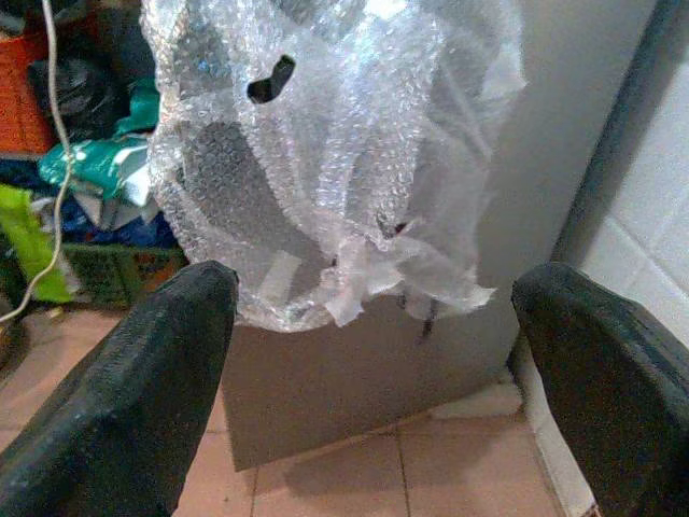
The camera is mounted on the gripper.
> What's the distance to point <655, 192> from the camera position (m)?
About 0.598 m.
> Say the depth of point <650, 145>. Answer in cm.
Point <650, 145> sits about 60.8 cm away.
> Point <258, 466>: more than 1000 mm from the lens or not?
Nope
